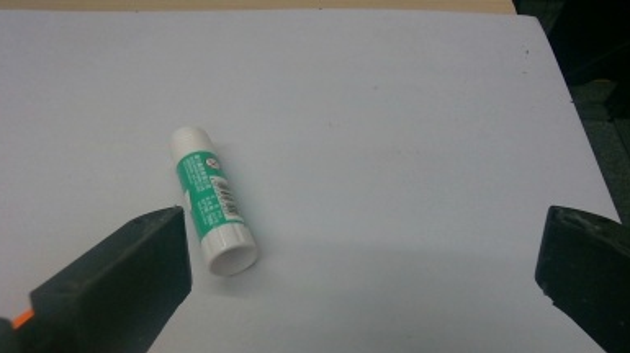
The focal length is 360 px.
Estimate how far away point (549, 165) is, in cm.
21.1
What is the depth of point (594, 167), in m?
0.21
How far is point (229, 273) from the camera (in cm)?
17.9
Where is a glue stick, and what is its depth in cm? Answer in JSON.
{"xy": [211, 200], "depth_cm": 18.3}
